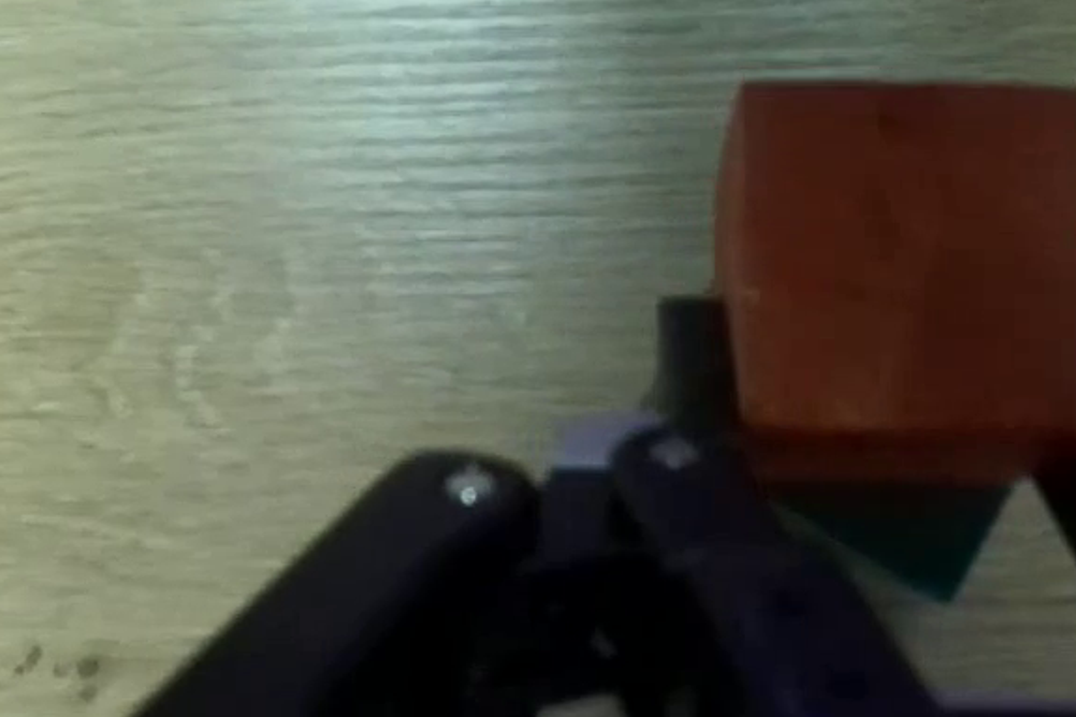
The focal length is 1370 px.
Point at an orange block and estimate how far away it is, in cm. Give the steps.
Pixel: (906, 238)
Opposite edges: (917, 85), (917, 483)
Apparent size = 483 − 85 = 398 px
Actual size ≈ 4.4 cm
Distance = focal length × actual size / apparent size = 1370 × 4.4 / 398 = 15.1 cm
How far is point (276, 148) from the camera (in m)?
0.25
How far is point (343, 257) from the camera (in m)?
0.25
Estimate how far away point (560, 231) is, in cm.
24.9
